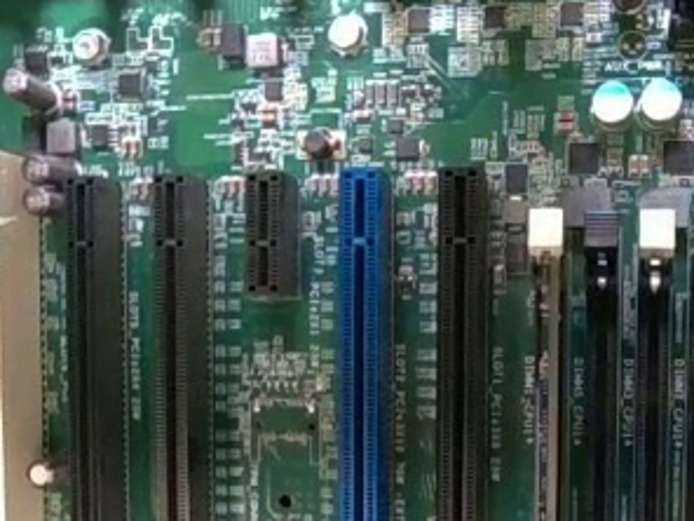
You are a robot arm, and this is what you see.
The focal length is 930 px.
Prompt: Please tell me whether the spot at (573, 440) or the spot at (10, 249) is farther from the camera.
Response: The spot at (10, 249) is the farther one.

Prompt: Give the depth of the motherboard located at (289, 491) relative to the camera.
Response: Depth: 20.1 cm.

Prompt: Say whether the spot at (395, 167) is located less than 30 cm from the camera that shot this. Write 1 for yes and 0 for no.
Response: 1

Prompt: Estimate the distance that separates the spot at (395, 167) and the motherboard located at (289, 491).
Response: Somewhere around 7.4 cm.

Prompt: Say the depth of the spot at (650, 280).
Response: Around 17.4 cm.

Prompt: From this vantage point, how far off is the spot at (500, 355)?
Response: It's roughly 18.9 cm from the lens.

